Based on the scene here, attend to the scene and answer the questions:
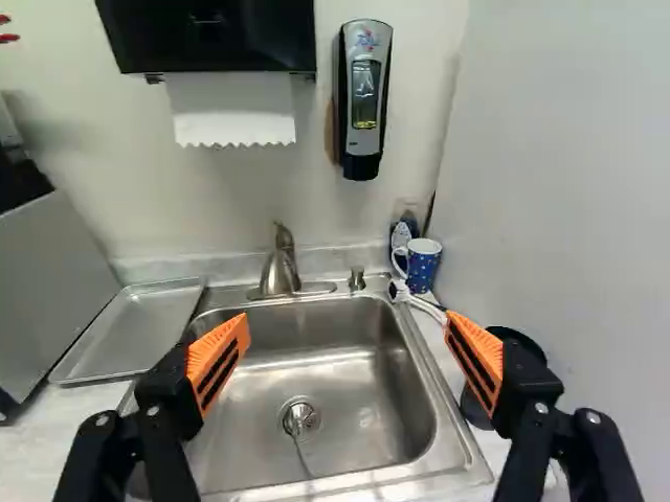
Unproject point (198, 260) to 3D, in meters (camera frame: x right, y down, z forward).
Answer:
(-0.434, 0.000, 0.736)

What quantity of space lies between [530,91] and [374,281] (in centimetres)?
55.8

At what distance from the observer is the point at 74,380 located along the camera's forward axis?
48.1cm

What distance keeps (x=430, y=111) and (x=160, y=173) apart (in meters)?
0.696

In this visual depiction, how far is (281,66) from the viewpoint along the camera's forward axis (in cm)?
38.1

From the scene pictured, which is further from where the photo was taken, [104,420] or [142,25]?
[142,25]

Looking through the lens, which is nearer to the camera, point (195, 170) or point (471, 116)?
point (471, 116)

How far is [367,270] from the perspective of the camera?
0.829 meters

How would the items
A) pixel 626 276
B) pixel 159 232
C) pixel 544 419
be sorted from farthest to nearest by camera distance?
pixel 159 232, pixel 626 276, pixel 544 419

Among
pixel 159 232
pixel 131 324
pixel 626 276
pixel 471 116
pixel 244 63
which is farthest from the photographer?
pixel 159 232

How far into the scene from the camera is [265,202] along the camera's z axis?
0.702 meters

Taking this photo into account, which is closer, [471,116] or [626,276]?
[626,276]

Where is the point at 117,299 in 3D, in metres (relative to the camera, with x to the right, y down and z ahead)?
(-0.628, 0.108, 0.680)

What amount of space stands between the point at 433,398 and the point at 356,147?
549 mm

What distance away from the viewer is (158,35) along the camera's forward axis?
0.331 m

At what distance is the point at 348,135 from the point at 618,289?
0.518 metres

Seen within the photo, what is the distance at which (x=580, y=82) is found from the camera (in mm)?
298

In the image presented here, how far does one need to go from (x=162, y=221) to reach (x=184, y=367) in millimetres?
727

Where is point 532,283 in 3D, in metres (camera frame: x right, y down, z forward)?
(0.299, 0.037, 0.394)

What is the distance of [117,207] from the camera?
0.641m

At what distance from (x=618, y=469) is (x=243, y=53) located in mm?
526

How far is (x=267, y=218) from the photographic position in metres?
0.728

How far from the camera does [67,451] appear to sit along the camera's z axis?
0.391 meters
